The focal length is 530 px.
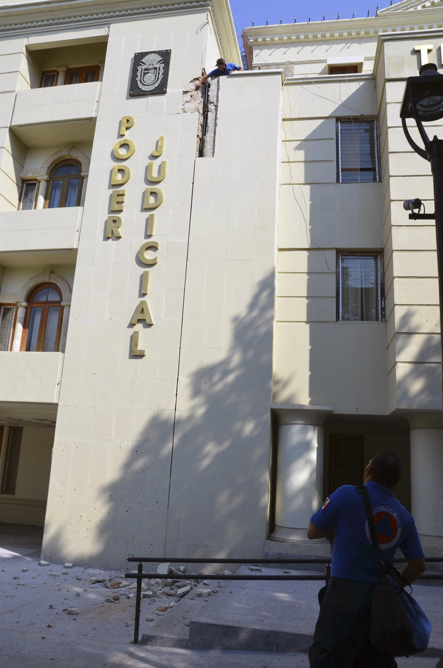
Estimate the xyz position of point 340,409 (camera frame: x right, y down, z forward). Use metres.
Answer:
(2.47, 1.58, 10.94)

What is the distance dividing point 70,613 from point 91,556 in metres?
3.06

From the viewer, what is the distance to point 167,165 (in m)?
12.1

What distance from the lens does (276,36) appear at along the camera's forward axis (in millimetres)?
17000

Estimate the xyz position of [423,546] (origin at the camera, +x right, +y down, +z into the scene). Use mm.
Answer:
(3664, 3861, 9516)

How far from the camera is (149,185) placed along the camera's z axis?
12117mm

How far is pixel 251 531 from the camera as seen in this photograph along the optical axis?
980 cm

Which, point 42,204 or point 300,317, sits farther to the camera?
point 42,204

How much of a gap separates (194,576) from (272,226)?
298 inches

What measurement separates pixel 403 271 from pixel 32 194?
385 inches

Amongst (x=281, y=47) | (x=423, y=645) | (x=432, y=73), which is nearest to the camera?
(x=423, y=645)

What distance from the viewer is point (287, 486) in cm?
1028

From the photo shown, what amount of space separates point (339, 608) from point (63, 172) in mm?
13417

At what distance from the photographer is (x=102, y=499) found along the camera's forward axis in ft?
34.3

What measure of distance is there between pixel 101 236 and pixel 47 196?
304cm

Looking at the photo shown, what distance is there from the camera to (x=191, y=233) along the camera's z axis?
1159 cm

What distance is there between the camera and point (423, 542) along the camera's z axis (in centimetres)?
961

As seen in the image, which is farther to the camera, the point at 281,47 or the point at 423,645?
the point at 281,47

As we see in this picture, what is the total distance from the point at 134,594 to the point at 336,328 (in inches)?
257

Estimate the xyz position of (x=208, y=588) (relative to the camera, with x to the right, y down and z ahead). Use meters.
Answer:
(-0.21, 4.13, 8.52)

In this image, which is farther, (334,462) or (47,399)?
(334,462)

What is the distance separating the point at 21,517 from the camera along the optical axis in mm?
15680

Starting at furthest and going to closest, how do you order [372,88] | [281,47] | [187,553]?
1. [281,47]
2. [372,88]
3. [187,553]
